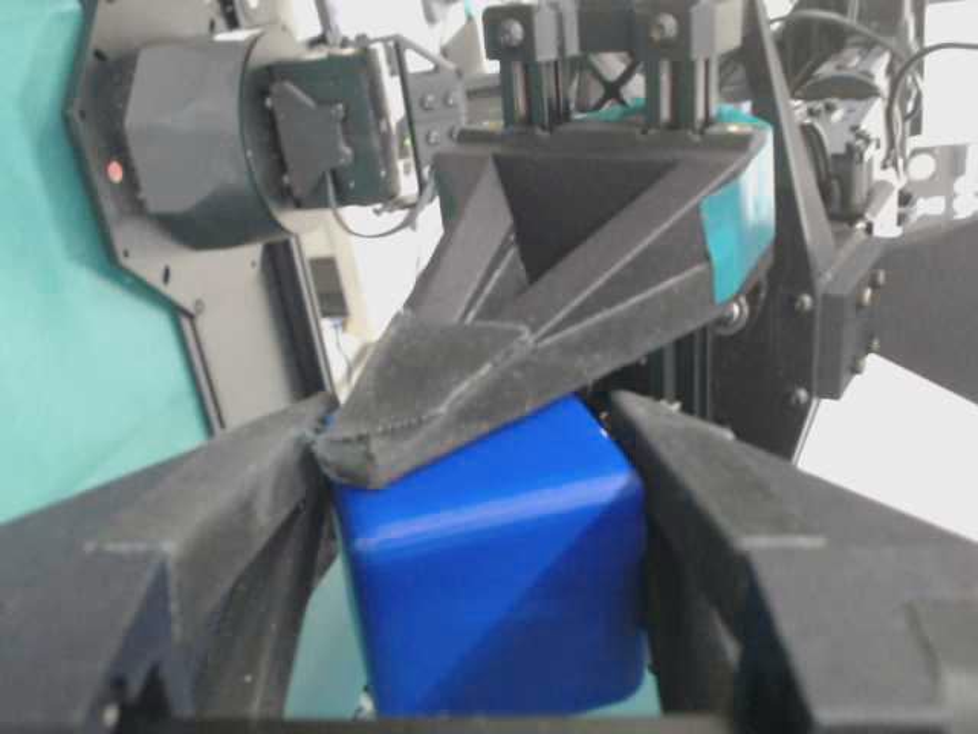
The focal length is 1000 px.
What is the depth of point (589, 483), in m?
0.125
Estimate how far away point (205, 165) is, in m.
0.530
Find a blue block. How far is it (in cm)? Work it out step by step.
Pixel: (497, 561)
Edges: (355, 596), (643, 542)
Apparent span = sqrt((643 - 355)^2 + (596 - 542)^2) = 293 px
Real span: about 3.7 cm
Distance from the camera = focal length * real span / apparent span = 1000 * 3.7 / 293 = 12.6 cm
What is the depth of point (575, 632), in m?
0.129
